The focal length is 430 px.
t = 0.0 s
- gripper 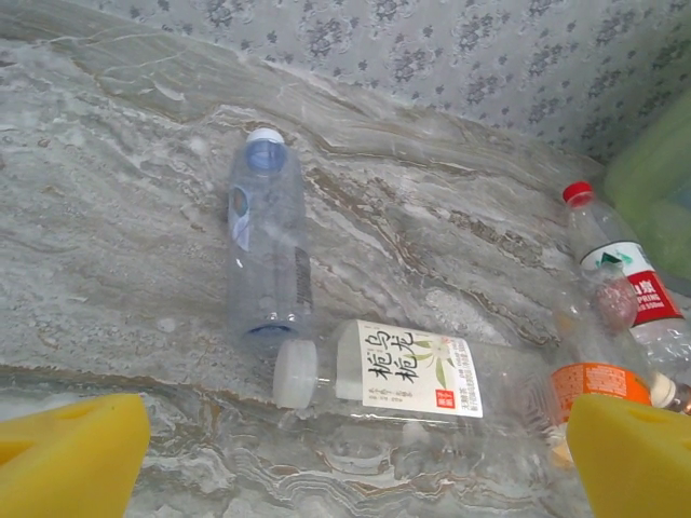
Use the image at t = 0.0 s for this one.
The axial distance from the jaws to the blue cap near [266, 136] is 27.7cm.
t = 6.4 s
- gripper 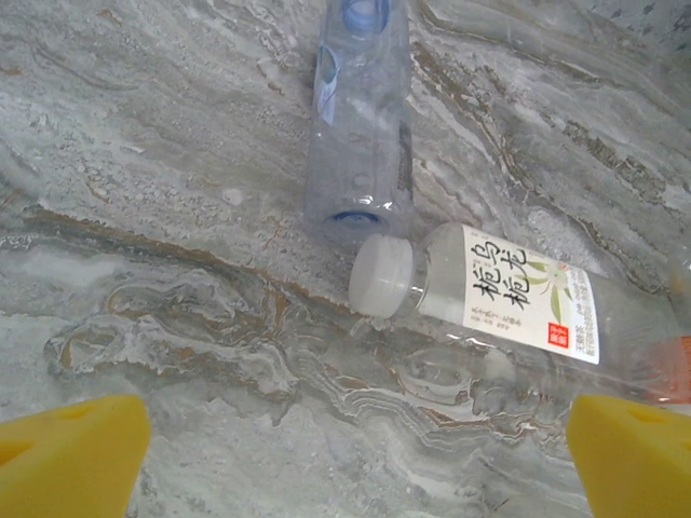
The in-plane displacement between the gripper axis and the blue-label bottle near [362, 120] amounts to 0.3cm right and 4.3cm up.
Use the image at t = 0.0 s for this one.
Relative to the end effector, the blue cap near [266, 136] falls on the left.
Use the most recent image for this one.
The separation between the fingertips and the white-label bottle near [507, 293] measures 13.7cm.
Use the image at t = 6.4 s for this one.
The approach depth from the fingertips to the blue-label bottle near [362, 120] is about 15.2cm.
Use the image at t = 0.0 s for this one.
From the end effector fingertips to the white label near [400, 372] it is 16.8cm.
